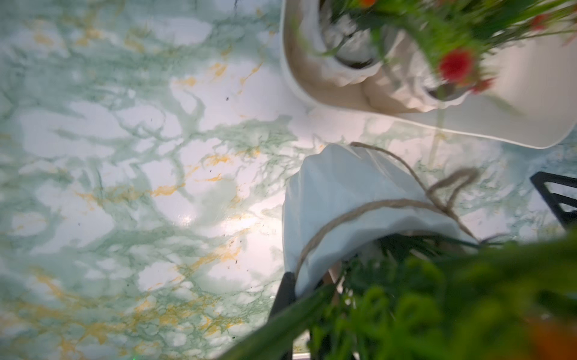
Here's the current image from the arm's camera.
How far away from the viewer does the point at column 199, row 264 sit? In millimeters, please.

I'd say 263 mm.

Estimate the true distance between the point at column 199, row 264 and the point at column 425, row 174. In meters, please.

Best guess: 0.344 m.

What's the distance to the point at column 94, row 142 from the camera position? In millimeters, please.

Looks like 208 mm.

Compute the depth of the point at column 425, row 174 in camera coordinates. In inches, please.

It's 12.1 in away.

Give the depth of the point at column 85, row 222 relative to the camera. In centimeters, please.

Roughly 22.3 cm from the viewpoint.

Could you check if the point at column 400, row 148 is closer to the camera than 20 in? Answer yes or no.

Yes

